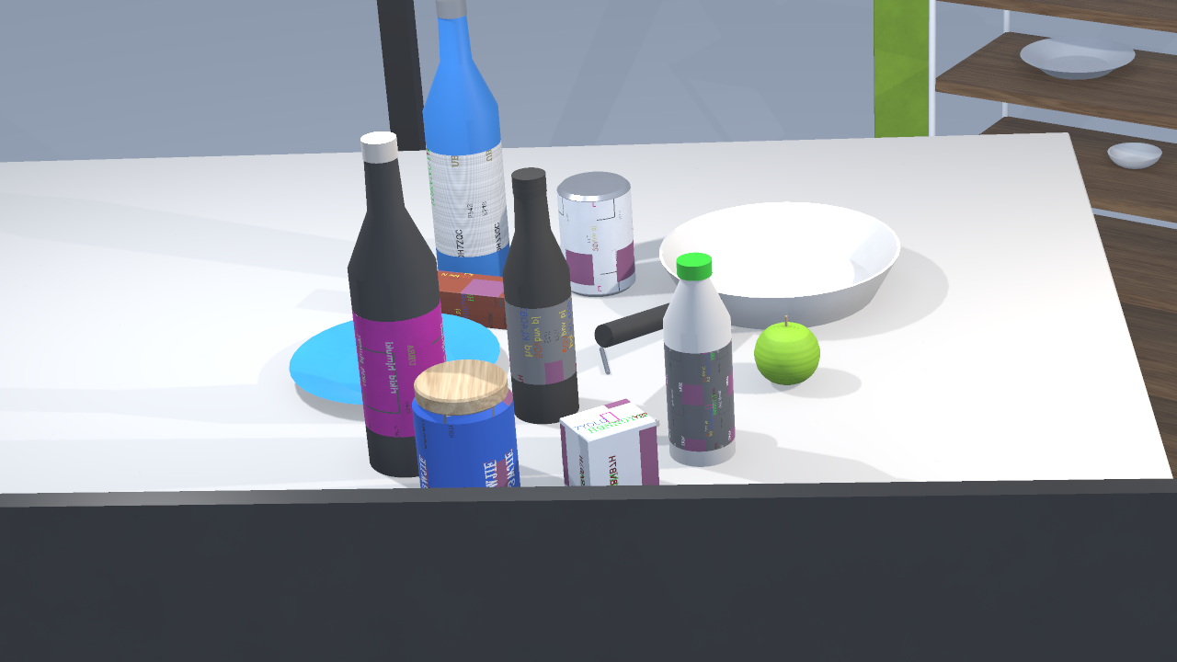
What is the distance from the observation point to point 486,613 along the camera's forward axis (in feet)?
5.405

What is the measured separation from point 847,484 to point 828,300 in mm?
609

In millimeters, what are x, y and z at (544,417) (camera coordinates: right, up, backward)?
(-39, -78, -2064)

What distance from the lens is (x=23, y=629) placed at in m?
1.687

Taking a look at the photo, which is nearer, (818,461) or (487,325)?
(818,461)

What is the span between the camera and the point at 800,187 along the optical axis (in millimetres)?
2544

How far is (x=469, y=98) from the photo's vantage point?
2260 mm

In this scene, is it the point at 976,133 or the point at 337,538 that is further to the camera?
the point at 976,133

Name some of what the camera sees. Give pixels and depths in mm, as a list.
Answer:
- jar [465,427]: 1864 mm
- bottle [699,368]: 1936 mm

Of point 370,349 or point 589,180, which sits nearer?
point 370,349

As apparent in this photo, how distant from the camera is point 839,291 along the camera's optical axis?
2.185 meters

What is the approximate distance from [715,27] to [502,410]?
3822 mm

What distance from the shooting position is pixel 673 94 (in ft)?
16.968

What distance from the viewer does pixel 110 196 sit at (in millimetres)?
2647

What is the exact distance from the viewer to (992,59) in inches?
137.51

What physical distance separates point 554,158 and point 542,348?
672 mm

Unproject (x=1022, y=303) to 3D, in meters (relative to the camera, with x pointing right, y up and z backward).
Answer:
(0.423, 0.026, -2.235)

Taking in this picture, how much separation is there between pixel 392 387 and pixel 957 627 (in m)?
0.568
